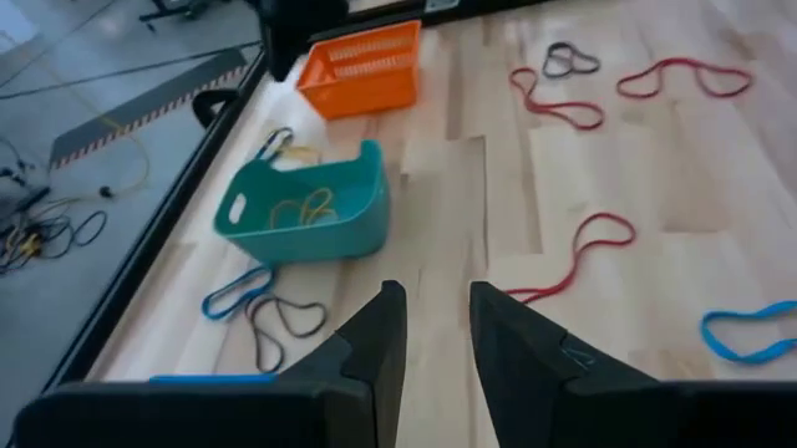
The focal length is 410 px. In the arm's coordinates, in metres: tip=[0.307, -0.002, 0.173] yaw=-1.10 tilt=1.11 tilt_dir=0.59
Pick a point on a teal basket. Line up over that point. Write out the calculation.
Teal basket: at (350, 234)
Where the gripper would land: below the picture
Offset right in the picture ~ -0.087 m
Offset up in the picture ~ 0.159 m
Picture right, in the arm's axes = (cos(yaw), sin(yaw)) = (cos(-1.10), sin(-1.10)) = (0.454, -0.891)
Picture up, in the arm's axes = (-sin(yaw), cos(yaw)) = (0.891, 0.454)
Move = offset right * picture right + offset up * picture up = -0.087 * (0.454, -0.891) + 0.159 * (0.891, 0.454) = (0.102, 0.150) m
New position = tip + move = (0.307, -0.002) + (0.102, 0.150) = (0.409, 0.148) m
Length of the move = sqrt(0.102**2 + 0.150**2) = 0.181 m
Lined up before moving (within 0.02 m)? 0.181 >= 0.02, so no
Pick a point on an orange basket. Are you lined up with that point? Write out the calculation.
Orange basket: at (358, 80)
Where the gripper would land: below the picture
Offset right in the picture ~ -0.092 m
Offset up in the picture ~ 0.383 m
Picture right, in the arm's axes = (cos(yaw), sin(yaw)) = (cos(-1.10), sin(-1.10)) = (0.454, -0.891)
Picture up, in the arm's axes = (-sin(yaw), cos(yaw)) = (0.891, 0.454)
Move = offset right * picture right + offset up * picture up = -0.092 * (0.454, -0.891) + 0.383 * (0.891, 0.454) = (0.299, 0.256) m
New position = tip + move = (0.307, -0.002) + (0.299, 0.256) = (0.606, 0.254) m
Length of the move = sqrt(0.299**2 + 0.256**2) = 0.394 m
Lined up (within 0.02 m)? 0.394 >= 0.02, so no
